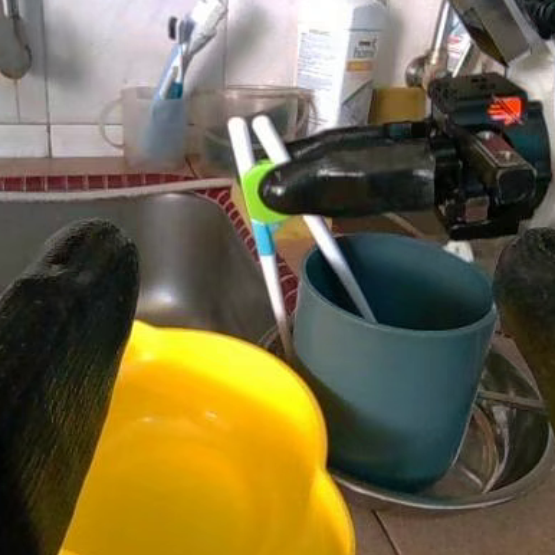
Q1. Were the photo reflected across its horizontal midline, where would the blue cup end up, left or right?
Options: left | right
A1. right

Q2. After mirroring the image left-to-right, is the blue cup on the left or right side?
Options: right | left
A2. left

